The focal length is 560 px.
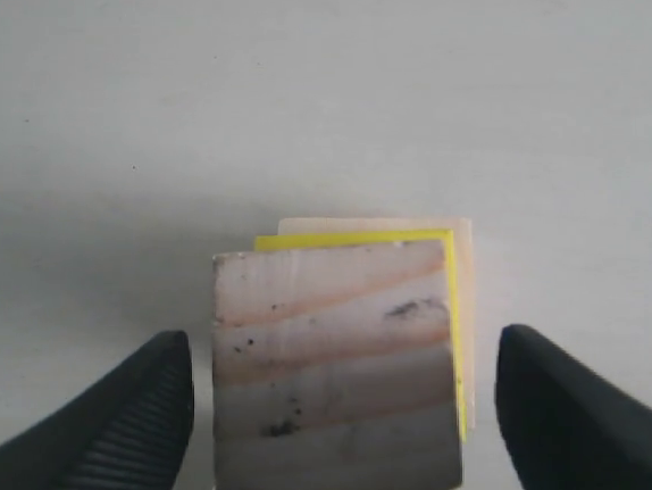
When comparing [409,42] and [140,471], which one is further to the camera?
[409,42]

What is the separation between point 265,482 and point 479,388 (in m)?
0.201

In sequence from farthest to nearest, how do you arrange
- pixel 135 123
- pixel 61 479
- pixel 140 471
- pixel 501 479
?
pixel 135 123, pixel 501 479, pixel 140 471, pixel 61 479

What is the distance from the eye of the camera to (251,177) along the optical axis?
1.029ft

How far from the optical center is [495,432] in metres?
0.288

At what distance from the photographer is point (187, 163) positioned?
0.320 metres

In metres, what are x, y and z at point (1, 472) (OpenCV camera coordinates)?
(-0.038, 0.026, 0.068)

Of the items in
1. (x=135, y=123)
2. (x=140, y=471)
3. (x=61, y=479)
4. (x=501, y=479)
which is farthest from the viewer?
(x=135, y=123)

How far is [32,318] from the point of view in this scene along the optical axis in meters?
0.331

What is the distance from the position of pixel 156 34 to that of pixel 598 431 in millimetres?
318

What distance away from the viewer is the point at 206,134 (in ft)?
1.046

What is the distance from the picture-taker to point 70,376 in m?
0.326

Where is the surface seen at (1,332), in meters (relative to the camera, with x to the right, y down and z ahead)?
(-0.187, 0.050, 0.334)

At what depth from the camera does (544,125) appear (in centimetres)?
28.9

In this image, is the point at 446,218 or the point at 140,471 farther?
the point at 446,218

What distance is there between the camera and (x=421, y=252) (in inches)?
4.40

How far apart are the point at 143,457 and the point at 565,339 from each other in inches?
9.43

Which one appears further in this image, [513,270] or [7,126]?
[7,126]

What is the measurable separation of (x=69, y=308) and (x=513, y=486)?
25.7 centimetres

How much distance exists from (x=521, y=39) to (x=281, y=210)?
159mm

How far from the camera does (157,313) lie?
1.048 feet

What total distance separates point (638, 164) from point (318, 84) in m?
0.172

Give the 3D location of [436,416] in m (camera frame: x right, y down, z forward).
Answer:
(0.021, 0.033, 0.109)
